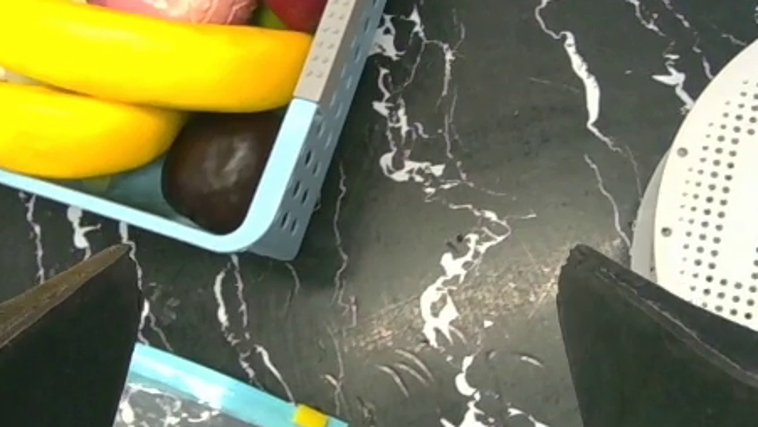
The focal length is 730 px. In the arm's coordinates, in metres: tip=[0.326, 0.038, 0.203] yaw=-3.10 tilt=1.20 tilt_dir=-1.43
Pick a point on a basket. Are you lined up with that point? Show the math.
Basket: pixel (323, 128)
Spot straight below the gripper: (452, 340)
Error right in the picture ≈ -0.043 m
Error up in the picture ≈ 0.083 m
Picture right, in the arm's axes = (cos(yaw), sin(yaw)) = (cos(-3.10), sin(-3.10)) = (-0.999, -0.042)
Picture up, in the arm's axes = (-sin(yaw), cos(yaw)) = (0.042, -0.999)
Move = error right * picture right + error up * picture up = -0.043 * (-0.999, -0.042) + 0.083 * (0.042, -0.999) = (0.046, -0.081) m
Target = tip + move = (0.326, 0.038) + (0.046, -0.081) = (0.372, -0.043) m
Length of the move = sqrt(0.046^2 + (-0.081)^2) = 0.093 m
Lined up (within 0.02 m)? 0.093 >= 0.02, so no
